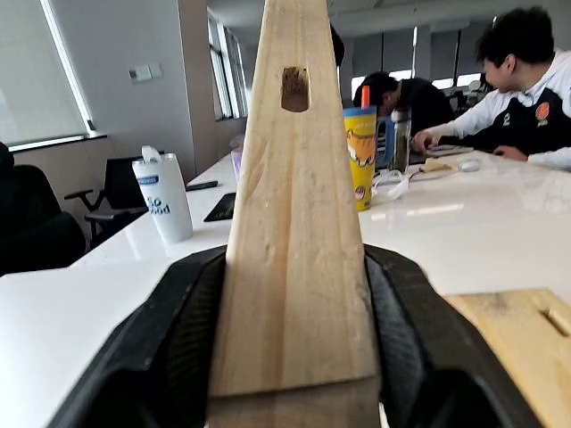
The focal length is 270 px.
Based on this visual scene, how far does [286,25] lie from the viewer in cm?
13.5

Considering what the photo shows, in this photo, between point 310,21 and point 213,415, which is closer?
point 213,415

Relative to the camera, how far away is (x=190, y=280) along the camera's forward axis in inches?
2.55

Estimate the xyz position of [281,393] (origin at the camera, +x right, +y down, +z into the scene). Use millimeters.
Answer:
(-2, 37, 62)

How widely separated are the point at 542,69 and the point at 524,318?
1.076 m

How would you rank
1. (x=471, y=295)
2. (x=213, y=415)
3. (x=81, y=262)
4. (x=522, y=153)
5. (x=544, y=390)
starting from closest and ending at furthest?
(x=213, y=415) → (x=544, y=390) → (x=471, y=295) → (x=81, y=262) → (x=522, y=153)

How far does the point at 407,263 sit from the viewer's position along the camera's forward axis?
71 millimetres

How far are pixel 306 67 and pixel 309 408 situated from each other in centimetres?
12.6

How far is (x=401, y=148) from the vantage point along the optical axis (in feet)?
2.783

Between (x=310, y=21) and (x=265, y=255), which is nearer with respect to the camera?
(x=265, y=255)

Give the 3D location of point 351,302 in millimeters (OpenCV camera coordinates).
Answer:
(15, 18, 70)

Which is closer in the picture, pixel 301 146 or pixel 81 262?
pixel 301 146

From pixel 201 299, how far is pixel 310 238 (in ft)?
0.113

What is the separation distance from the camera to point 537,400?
178 mm

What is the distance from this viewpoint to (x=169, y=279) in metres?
0.065

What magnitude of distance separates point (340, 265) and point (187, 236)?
0.580 m

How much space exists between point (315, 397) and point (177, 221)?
0.577 meters

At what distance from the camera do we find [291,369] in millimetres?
63

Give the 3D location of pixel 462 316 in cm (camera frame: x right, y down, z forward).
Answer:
(3.5, 1.7, 5.6)

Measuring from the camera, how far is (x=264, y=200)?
0.287 ft

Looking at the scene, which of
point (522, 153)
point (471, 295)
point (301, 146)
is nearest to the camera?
point (301, 146)

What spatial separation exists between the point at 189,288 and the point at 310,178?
2.05 inches

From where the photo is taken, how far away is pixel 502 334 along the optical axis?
0.231 meters
